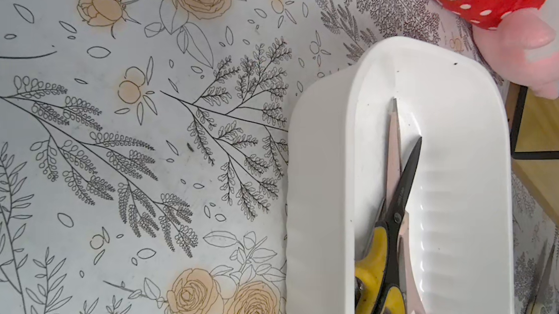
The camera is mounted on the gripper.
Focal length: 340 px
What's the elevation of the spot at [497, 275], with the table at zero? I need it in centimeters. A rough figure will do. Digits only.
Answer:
6
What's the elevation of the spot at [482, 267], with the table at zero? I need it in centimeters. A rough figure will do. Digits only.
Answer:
5
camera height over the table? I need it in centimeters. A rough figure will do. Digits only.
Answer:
17
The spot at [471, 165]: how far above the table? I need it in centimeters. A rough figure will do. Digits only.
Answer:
4
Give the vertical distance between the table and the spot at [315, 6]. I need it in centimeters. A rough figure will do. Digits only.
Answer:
0
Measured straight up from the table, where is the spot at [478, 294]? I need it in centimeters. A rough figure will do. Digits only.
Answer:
5
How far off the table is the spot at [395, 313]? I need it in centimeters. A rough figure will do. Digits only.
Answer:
3
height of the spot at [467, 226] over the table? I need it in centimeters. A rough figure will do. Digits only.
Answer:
4
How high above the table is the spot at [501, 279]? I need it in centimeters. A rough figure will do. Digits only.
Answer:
6
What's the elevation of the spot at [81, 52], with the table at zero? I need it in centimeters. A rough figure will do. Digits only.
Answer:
0
